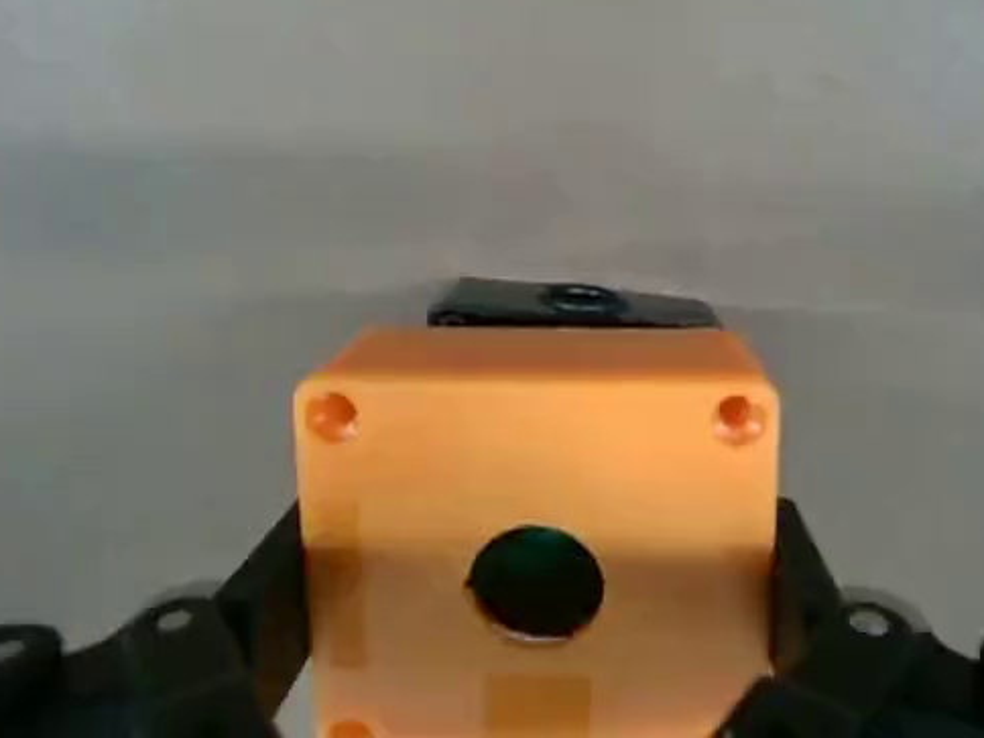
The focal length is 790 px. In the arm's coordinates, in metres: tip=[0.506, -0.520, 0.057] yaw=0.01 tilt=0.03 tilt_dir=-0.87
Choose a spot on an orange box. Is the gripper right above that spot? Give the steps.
Orange box: at (535, 533)
Spot straight below the gripper: (551, 517)
Gap right in the picture ≈ -0.001 m
Gap up in the picture ≈ 0.011 m (measured in the arm's xy plane; from this camera angle, the point appears below the landing spot)
Picture right, in the arm's axes = (cos(yaw), sin(yaw)) = (cos(0.01), sin(0.01)) = (1.000, 0.010)
Picture up, in the arm's axes = (-sin(yaw), cos(yaw)) = (-0.010, 1.000)
Move = gap right · picture right + gap up · picture up = -0.001 · (1.000, 0.010) + 0.011 · (-0.010, 1.000) = (-0.001, 0.011) m
New position = tip + move = (0.506, -0.520) + (-0.001, 0.011) = (0.505, -0.509) m
Length of the move = √((-0.001)² + 0.011²) = 0.011 m
Lined up (within 0.02 m)? 0.011 < 0.02, so yes
